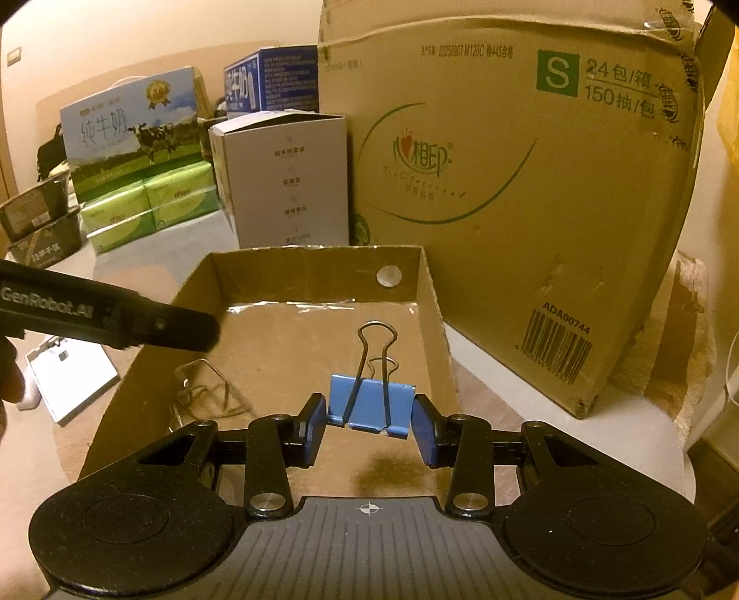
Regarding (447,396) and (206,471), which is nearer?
(206,471)

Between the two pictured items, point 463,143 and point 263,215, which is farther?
point 263,215

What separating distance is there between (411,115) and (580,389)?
0.861ft

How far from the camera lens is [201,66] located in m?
1.217

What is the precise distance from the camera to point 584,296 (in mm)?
198

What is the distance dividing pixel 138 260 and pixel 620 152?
596 mm

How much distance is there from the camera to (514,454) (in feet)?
0.279

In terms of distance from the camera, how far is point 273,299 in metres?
0.350

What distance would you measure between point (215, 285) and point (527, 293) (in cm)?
28.8

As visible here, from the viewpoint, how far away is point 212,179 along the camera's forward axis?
555 mm

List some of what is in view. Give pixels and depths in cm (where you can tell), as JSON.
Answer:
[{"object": "shallow open cardboard tray", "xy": [429, 295]}, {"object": "milk carton", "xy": [129, 134], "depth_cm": 45.2}, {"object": "clear transparent clip", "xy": [202, 383]}, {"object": "grey-white product box", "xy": [286, 180], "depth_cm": 33.3}, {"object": "blue binder clip", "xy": [369, 406], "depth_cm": 13.8}, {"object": "large brown tissue carton", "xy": [531, 184], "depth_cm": 19.9}]

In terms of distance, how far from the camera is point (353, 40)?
0.269 m

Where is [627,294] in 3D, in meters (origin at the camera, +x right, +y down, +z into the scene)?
(0.161, -0.015, 0.170)

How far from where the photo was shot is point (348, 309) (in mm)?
345

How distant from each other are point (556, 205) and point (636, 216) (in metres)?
0.056

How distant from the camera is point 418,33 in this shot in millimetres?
206

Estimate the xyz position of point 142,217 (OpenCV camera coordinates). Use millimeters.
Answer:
(-406, -184, 506)

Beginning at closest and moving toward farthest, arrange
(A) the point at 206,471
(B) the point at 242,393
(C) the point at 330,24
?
(A) the point at 206,471, (B) the point at 242,393, (C) the point at 330,24
